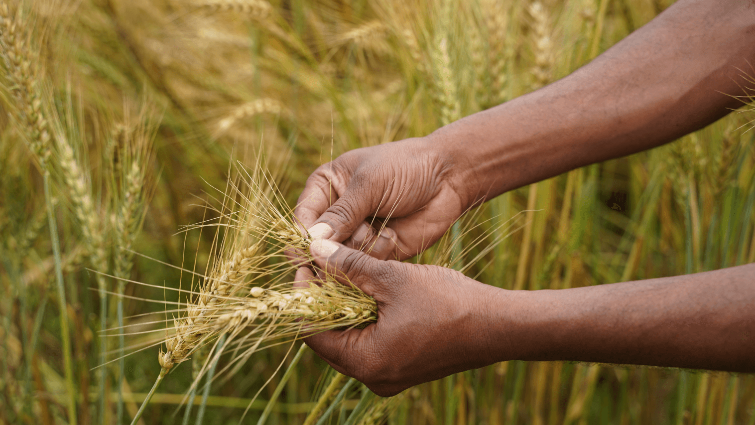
Give the depth of the grasped wheat bunch @ (x=269, y=316) relative to the camera. Reply in plain English.
Somewhere near 319 millimeters.
How long is the wheat spike @ (x=445, y=83) in reality? Reply in plain English.
My estimate is 89 millimeters.
Tell me the distance between the camera and the wheat spike @ (x=445, y=83). Reply in plain English.
The depth is 514 millimeters.
